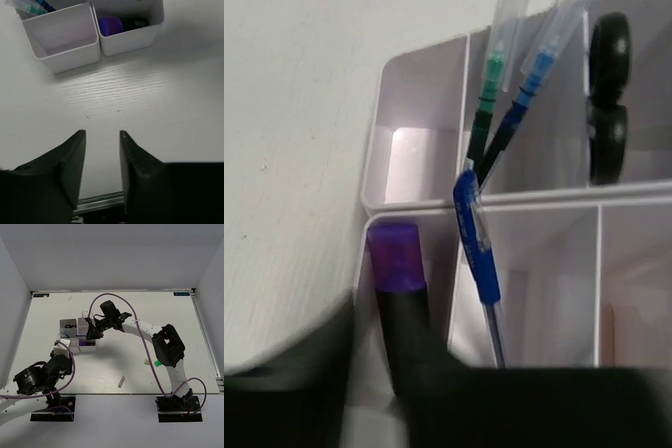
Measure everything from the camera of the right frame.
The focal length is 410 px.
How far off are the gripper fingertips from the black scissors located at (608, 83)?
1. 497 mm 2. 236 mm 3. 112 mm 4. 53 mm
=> 3.
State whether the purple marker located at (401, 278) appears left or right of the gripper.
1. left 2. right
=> 2.
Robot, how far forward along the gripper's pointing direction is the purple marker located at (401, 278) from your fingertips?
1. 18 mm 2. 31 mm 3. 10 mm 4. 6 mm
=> 2.
